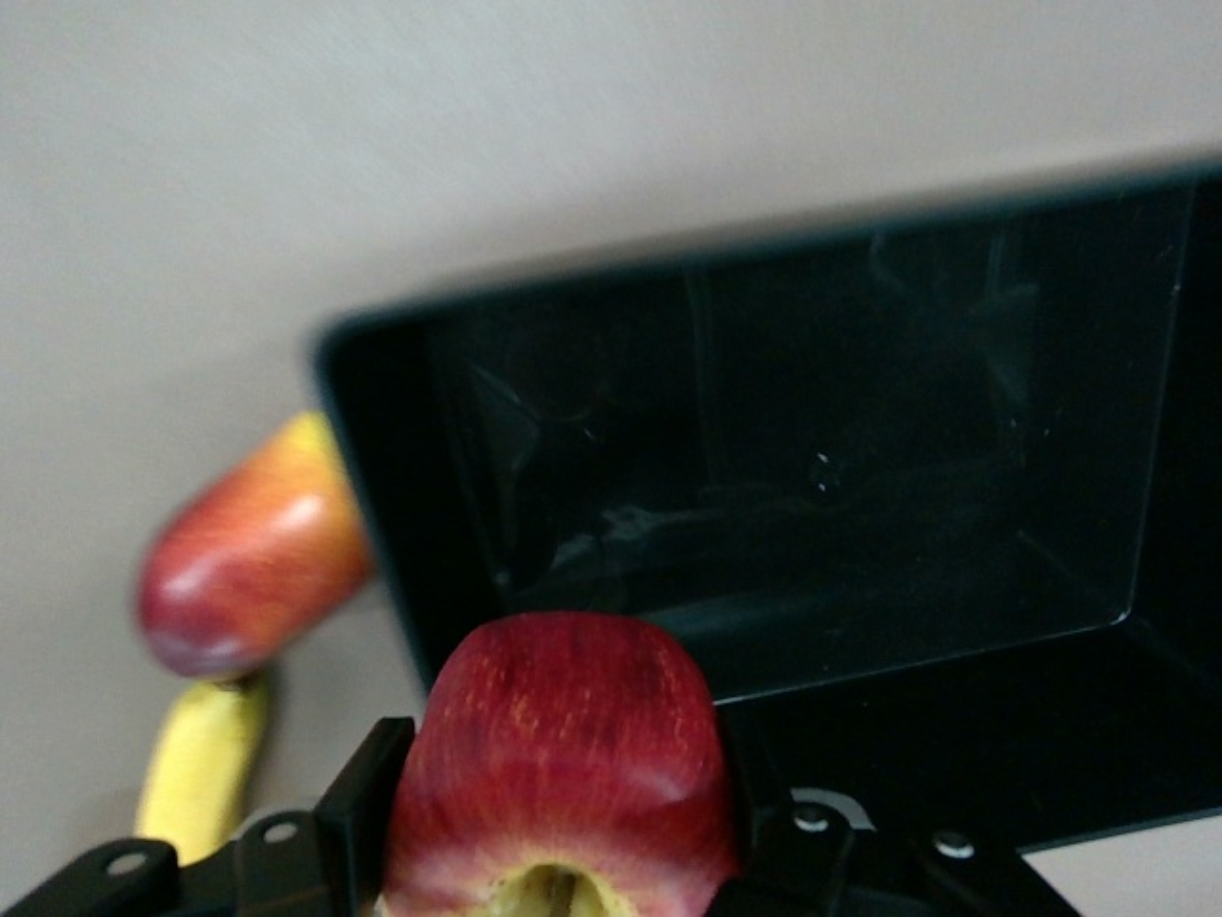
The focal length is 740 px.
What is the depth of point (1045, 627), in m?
0.36
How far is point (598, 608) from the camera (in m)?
0.33
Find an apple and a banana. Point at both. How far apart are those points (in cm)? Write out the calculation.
Apple: pixel (566, 778), depth ≈ 11.8 cm
Banana: pixel (214, 726), depth ≈ 30.1 cm
Offset in the image plane ≈ 16.7 cm
Depth offset = 30.1 - 11.8 = 18.3 cm
Total distance = √(offset in the image plane² + depth offset²) = √(16.7² + 18.3²) = 24.8 cm
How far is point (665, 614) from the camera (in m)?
0.34
